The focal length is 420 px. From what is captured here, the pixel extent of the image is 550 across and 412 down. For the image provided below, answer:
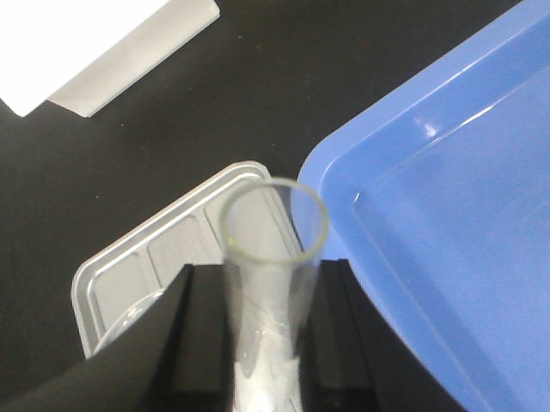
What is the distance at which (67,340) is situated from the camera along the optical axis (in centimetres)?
27.7

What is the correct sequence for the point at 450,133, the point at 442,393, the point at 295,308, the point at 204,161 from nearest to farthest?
the point at 442,393 < the point at 295,308 < the point at 450,133 < the point at 204,161

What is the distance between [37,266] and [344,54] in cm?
25.7

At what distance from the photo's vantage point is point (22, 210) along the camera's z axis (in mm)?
331

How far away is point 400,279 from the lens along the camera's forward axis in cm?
21.1

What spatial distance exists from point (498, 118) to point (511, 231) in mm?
59

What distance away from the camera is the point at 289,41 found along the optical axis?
0.288 m

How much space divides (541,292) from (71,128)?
0.330 m

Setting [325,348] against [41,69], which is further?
[41,69]

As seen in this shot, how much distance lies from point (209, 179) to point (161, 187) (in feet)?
0.140

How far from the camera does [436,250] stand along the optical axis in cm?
21.3

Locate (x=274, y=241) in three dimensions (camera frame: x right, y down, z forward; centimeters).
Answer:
(0.5, 2.3, 18.3)

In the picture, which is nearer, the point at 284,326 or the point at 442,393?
the point at 442,393

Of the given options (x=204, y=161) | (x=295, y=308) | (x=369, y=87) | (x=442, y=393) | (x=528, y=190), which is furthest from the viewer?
(x=204, y=161)

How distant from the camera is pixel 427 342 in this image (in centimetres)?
18.8

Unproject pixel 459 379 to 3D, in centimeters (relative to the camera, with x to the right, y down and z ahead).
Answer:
(8.5, 8.3, 18.7)

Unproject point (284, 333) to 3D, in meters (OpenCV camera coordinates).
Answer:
(0.004, 0.031, 0.091)

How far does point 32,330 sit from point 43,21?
203 millimetres

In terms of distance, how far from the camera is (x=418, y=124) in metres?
0.218

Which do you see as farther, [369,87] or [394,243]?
[369,87]

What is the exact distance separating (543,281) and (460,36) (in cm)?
13.9

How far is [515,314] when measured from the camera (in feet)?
0.633

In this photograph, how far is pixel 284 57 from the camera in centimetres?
28.5
